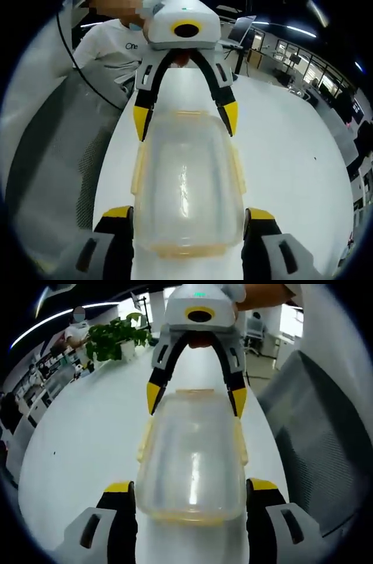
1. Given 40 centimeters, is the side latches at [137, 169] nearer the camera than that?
Yes.
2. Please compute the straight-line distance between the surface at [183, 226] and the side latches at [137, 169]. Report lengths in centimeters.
11.7 centimeters.
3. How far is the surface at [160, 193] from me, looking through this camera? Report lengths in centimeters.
15.7 centimeters.
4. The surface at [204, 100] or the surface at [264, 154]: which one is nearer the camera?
The surface at [264, 154].
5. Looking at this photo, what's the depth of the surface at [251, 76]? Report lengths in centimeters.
258.7 centimeters.
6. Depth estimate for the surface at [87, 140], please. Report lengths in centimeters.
20.2 centimeters.
